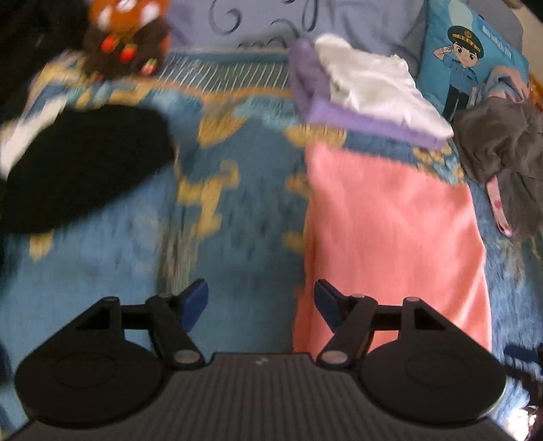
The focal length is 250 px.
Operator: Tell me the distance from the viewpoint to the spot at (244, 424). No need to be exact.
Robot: around 37 mm
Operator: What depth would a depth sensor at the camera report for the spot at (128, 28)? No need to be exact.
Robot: around 292 mm
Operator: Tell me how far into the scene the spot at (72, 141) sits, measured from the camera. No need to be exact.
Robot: around 263 mm
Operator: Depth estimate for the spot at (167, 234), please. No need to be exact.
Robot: around 303 mm
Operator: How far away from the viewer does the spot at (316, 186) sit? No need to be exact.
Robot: around 281 mm
